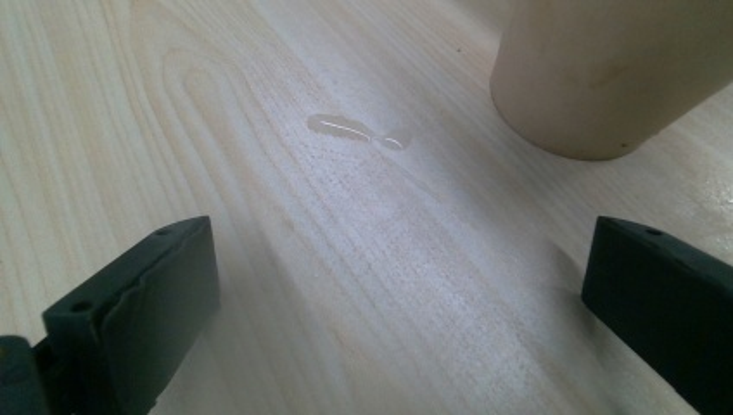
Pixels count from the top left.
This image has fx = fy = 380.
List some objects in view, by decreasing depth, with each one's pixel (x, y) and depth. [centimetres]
1. clear liquid spill: [341, 127]; 12.1 cm
2. beige cup: [574, 78]; 9.3 cm

